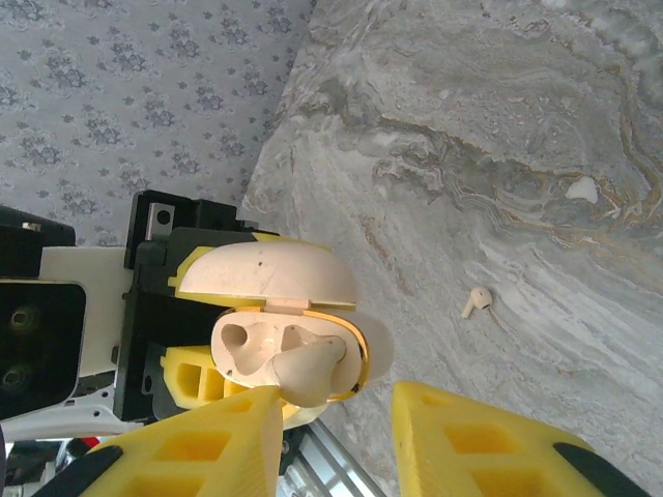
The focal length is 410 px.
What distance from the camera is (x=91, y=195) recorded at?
62.2 centimetres

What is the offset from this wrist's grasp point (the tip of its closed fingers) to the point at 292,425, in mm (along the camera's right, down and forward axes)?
(-14, 22, 37)

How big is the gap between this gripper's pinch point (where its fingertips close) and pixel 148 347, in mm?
96

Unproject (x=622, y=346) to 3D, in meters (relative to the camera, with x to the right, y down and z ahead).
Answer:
(0.179, 0.060, 0.247)

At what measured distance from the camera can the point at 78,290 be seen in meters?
0.138

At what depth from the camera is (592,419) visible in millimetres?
250

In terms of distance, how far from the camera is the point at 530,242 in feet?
1.005

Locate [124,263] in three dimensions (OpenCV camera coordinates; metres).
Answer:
(-0.088, 0.006, 0.171)

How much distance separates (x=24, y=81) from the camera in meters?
0.539

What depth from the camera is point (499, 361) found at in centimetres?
30.3

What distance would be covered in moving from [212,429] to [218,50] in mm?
711

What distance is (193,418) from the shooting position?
7.4cm

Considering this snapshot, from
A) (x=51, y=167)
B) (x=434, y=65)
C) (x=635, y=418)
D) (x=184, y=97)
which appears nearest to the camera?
(x=635, y=418)

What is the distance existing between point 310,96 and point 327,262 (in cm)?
56.9

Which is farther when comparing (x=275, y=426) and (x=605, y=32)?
(x=605, y=32)

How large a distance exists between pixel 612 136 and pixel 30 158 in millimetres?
689

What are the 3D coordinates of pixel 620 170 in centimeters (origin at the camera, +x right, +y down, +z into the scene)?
(19.5, -5.3, 27.1)

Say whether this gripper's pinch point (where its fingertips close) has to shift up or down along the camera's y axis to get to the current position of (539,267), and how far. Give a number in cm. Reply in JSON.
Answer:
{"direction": "up", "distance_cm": 2.2}

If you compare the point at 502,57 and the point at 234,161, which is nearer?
the point at 502,57

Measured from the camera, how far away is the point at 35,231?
0.134m

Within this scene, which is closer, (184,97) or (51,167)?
(51,167)

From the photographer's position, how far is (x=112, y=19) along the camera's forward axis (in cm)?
57.1

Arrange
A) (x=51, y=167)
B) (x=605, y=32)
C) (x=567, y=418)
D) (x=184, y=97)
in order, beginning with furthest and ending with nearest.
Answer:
(x=184, y=97), (x=51, y=167), (x=605, y=32), (x=567, y=418)

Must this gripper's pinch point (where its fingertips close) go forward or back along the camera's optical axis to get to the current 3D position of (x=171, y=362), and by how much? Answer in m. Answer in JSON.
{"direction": "forward", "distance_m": 0.050}

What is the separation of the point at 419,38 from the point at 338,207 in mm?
213

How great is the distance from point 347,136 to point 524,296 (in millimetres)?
307

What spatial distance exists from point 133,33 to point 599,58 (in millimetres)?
598
